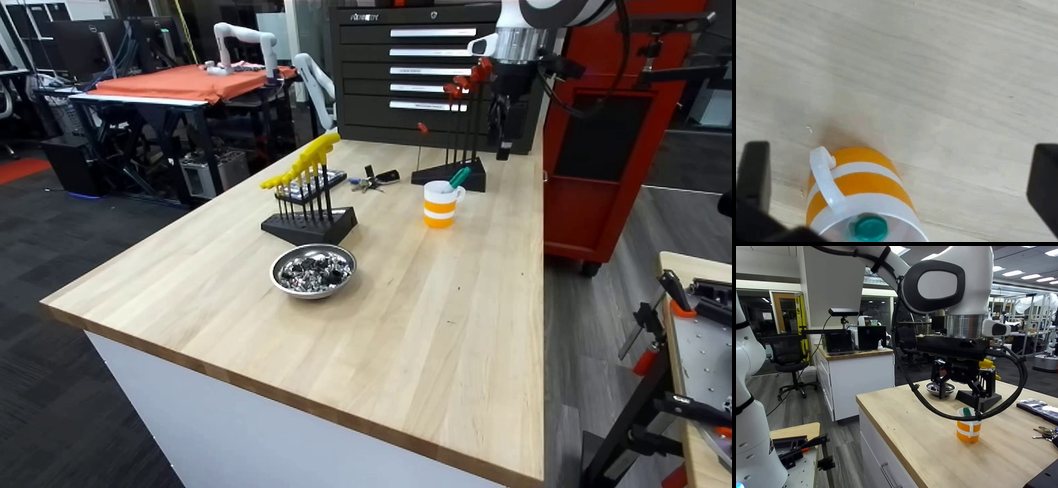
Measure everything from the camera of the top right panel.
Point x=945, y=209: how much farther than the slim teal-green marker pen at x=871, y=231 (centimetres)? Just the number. 10.6
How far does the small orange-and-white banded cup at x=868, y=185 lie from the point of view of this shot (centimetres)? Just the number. 28.5
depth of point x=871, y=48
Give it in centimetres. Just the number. 30.9
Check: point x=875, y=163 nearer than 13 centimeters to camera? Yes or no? no
